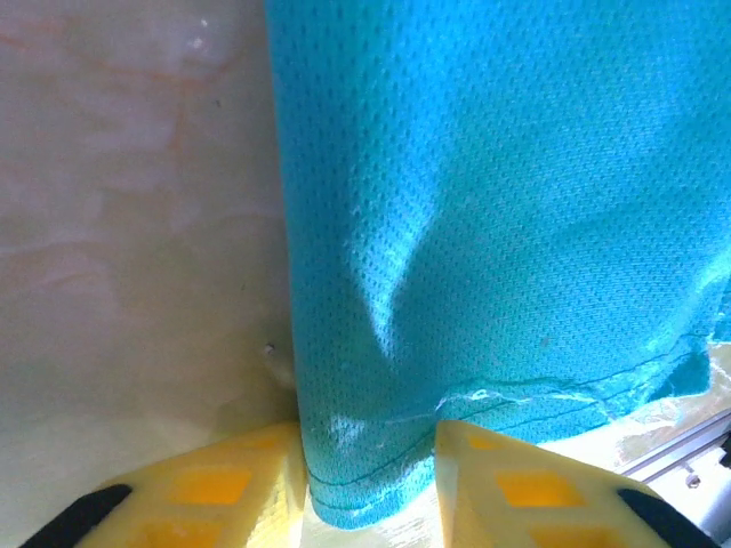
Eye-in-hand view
i need the depth for the teal t-shirt located at (479, 228) Approx. 0.074 metres.
What's the distance to the spot at pixel (551, 400) from the camera position? Approx. 0.105 metres.
The spot at pixel (499, 123) — depth? Approx. 0.065 metres.
